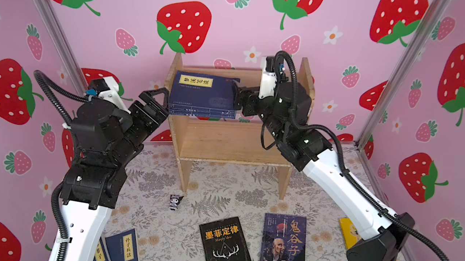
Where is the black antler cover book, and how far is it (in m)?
(227, 255), 0.886 m
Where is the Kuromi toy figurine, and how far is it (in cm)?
(174, 201), 101.0 cm
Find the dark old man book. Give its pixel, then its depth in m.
(283, 247), 0.903 m
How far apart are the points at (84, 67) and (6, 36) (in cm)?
24.0
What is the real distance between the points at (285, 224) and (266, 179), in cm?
22.5
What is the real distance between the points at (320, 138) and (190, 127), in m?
0.559
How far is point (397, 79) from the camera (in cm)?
99.9
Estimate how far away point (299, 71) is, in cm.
83.6
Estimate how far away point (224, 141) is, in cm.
95.7
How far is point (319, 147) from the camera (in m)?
0.541
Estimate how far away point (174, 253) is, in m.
0.914
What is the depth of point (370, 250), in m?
0.479
